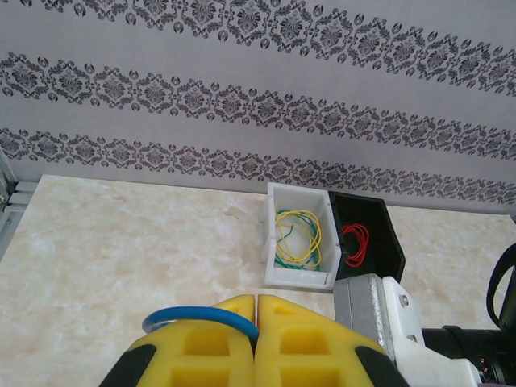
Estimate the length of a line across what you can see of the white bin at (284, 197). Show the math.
True span ≈ 18.5 cm
Edge pixels: (295, 287), (305, 188)
Span in the image = √((305 − 295)² + (287 − 188)²) = 100 px
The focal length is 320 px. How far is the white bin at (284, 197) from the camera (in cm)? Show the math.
Depth = focal length × true span ÷ span in the image = 320 × 18.5 ÷ 100 = 59.2 cm
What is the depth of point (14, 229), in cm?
53.0
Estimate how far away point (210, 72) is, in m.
0.47
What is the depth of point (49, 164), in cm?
57.4
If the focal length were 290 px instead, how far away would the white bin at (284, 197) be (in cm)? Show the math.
Depth = focal length × true span ÷ span in the image = 290 × 18.5 ÷ 100 = 53.6 cm
